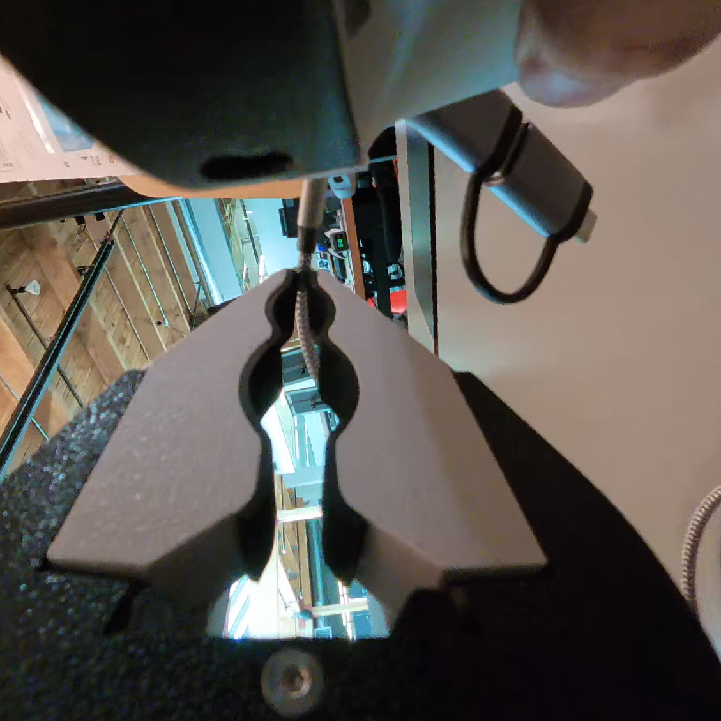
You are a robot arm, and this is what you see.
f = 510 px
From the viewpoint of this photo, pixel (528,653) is 6 centimetres away.
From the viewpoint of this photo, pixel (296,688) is 5 centimetres away.
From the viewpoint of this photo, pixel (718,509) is 18 centimetres away.
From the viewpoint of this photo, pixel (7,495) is 7 centimetres away.
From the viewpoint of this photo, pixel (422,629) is 6 centimetres away.
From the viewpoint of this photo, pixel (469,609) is 6 centimetres away.
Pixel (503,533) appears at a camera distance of 7 centimetres.
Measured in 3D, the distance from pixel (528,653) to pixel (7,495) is 7 centimetres.
